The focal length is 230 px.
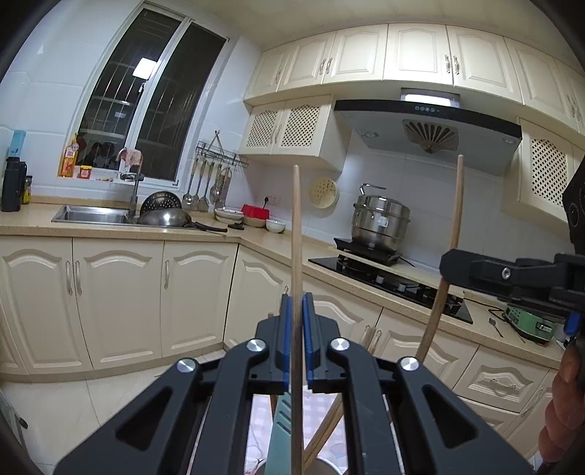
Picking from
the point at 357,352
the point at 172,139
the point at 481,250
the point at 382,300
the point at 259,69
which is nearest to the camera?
the point at 357,352

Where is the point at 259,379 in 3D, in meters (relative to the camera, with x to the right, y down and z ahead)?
(-0.012, 0.045, 0.065)

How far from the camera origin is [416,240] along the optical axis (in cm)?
119.1

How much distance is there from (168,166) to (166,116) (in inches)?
14.67

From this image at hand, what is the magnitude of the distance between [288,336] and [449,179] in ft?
4.572

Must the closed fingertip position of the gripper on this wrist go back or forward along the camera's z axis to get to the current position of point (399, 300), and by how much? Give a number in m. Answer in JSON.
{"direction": "forward", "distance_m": 0.615}

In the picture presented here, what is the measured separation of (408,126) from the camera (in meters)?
0.907

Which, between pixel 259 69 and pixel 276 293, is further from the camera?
pixel 259 69

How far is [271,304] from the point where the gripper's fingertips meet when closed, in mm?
978

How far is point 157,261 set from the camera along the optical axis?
86.0 centimetres

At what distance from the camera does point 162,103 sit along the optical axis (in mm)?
1127

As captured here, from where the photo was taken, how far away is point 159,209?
1044 millimetres

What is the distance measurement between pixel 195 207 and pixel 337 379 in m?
1.653

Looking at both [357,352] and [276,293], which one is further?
[276,293]

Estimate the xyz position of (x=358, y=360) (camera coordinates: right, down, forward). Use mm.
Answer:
(22, 41, 70)

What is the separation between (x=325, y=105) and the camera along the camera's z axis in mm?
1186

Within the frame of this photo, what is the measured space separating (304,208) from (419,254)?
0.875 metres

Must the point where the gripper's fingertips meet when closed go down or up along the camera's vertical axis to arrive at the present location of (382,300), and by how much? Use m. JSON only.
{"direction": "down", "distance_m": 0.164}

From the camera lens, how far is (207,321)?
3.922 feet

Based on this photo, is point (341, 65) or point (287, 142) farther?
point (287, 142)

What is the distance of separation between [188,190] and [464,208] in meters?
1.787

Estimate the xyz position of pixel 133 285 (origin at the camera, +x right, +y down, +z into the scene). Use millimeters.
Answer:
(-700, 177, 783)

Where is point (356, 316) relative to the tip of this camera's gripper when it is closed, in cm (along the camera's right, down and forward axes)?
(23.6, 24.0, 68.0)

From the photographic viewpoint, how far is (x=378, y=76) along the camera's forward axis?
2.838ft

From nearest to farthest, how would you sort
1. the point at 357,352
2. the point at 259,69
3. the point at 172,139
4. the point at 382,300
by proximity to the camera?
the point at 357,352 < the point at 382,300 < the point at 172,139 < the point at 259,69

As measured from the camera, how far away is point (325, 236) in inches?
61.19

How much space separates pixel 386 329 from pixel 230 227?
108.9 centimetres
